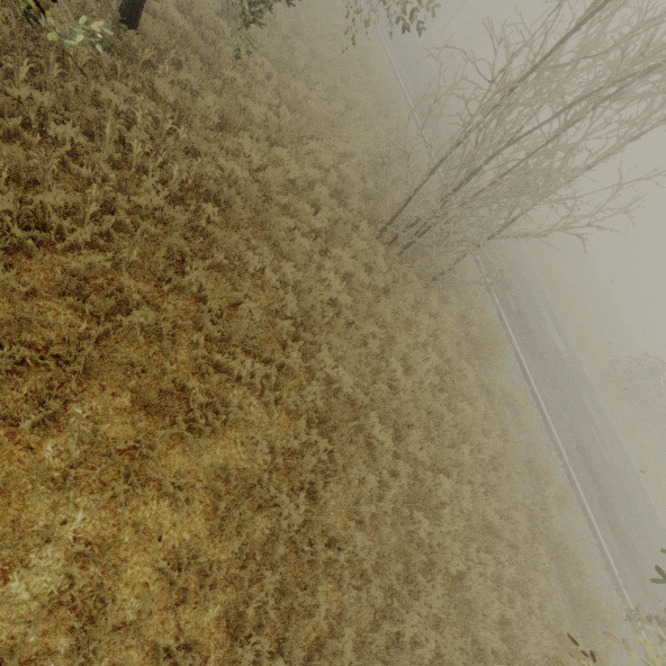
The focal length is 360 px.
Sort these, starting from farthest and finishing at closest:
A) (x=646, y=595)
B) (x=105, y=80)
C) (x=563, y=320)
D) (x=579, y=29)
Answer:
(x=563, y=320) > (x=646, y=595) > (x=105, y=80) > (x=579, y=29)

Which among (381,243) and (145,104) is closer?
(145,104)

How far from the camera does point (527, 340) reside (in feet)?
48.3

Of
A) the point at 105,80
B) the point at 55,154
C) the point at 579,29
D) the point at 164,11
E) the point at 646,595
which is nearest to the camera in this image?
the point at 55,154

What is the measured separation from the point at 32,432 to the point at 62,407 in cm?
41

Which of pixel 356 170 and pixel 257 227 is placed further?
pixel 356 170

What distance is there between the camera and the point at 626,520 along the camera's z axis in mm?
12670

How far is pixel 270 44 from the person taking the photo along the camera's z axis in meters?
11.5

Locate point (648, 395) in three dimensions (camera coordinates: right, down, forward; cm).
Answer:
(1742, 346, 1986)

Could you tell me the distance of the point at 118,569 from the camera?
395cm

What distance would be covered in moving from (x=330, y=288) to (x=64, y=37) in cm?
567

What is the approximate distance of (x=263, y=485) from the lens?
5272mm

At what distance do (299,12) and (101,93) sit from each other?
12.4 m

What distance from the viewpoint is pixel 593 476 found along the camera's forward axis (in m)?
12.7

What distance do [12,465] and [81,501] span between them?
820mm

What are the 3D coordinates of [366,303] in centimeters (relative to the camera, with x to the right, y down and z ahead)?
(84, -75, 916)

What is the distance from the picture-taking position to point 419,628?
18.4 ft

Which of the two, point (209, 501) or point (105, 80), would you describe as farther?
point (105, 80)

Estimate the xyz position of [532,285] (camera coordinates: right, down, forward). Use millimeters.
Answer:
(10328, -2465, 18718)

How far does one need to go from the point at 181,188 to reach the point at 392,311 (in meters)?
5.48

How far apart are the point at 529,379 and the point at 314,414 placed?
10.2m

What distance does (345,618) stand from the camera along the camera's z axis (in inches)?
210

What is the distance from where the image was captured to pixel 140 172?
6.86 metres
